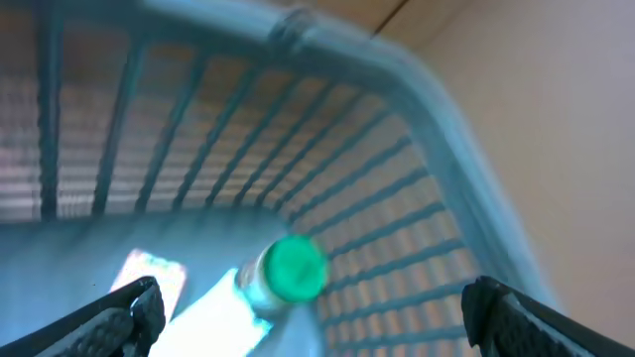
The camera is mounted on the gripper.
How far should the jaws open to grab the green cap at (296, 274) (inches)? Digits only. 2.5
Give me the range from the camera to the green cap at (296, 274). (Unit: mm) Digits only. 315
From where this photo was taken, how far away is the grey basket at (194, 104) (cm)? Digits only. 22.8
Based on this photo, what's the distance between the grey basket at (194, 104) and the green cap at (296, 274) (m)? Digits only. 0.182
